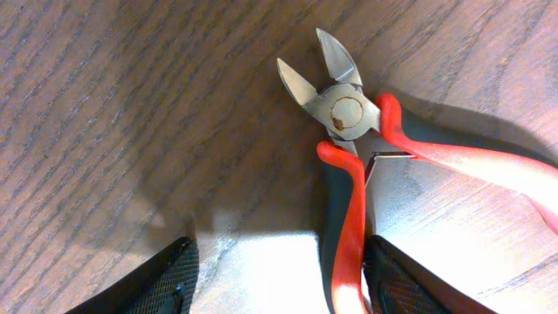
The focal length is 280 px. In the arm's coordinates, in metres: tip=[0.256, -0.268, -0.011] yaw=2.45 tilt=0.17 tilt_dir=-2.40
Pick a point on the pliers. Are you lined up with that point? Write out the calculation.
Pliers: at (497, 161)
Where the gripper would land: (275, 255)
Gap right in the image: about 0.058 m
Gap up in the image: about 0.038 m
Image right, in the arm's axes = (cos(yaw), sin(yaw)) = (cos(2.45), sin(2.45)) = (-0.770, 0.638)
Image up, in the arm's axes = (-sin(yaw), cos(yaw)) = (-0.638, -0.770)
Move = gap right * image right + gap up * image up = 0.058 * (-0.770, 0.638) + 0.038 * (-0.638, -0.770) = (-0.069, 0.008) m
Goal = tip + move = (0.256, -0.268) + (-0.069, 0.008) = (0.187, -0.260) m
Distance to move = sqrt((-0.069)^2 + 0.008^2) = 0.069 m
Lined up (within 0.02 m)? 0.069 >= 0.02, so no
